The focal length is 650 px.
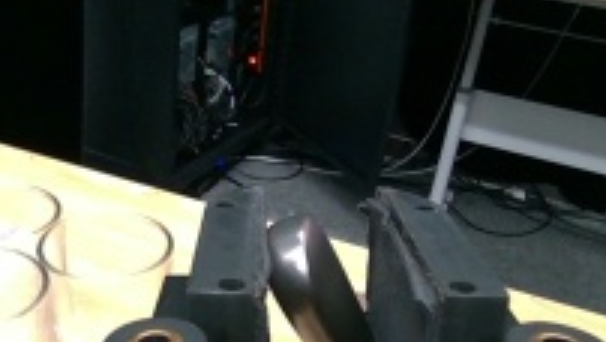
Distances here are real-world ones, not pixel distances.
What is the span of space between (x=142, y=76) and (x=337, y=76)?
54.2cm

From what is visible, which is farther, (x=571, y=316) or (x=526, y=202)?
(x=526, y=202)

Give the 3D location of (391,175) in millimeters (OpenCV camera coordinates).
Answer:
(269, 17, 2037)

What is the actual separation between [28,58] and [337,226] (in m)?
0.891

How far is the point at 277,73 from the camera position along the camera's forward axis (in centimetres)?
211.8

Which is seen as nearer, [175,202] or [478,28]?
[175,202]

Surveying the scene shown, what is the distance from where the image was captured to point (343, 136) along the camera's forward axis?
6.081 feet

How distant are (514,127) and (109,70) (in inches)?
42.15

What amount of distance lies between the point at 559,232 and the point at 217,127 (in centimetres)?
104.4

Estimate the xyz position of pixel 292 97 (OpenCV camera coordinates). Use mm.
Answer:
(-37, -228, 2079)

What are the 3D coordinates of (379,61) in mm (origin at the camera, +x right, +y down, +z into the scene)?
(188, -271, 1673)

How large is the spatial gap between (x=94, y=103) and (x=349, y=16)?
27.62 inches

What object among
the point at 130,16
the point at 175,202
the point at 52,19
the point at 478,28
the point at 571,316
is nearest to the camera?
the point at 571,316

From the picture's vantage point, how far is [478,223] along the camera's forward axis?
192.2cm

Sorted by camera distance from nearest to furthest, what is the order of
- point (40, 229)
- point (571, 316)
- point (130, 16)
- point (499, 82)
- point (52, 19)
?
point (40, 229) < point (571, 316) < point (52, 19) < point (130, 16) < point (499, 82)

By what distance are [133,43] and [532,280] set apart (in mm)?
1163

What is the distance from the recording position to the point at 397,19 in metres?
1.595

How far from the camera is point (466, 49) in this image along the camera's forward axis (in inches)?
71.70

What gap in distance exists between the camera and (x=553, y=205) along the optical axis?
206.9 centimetres

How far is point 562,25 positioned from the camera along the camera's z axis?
176.5cm

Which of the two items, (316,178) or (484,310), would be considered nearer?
(484,310)

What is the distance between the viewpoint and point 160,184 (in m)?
1.736

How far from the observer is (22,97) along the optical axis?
1.520 metres
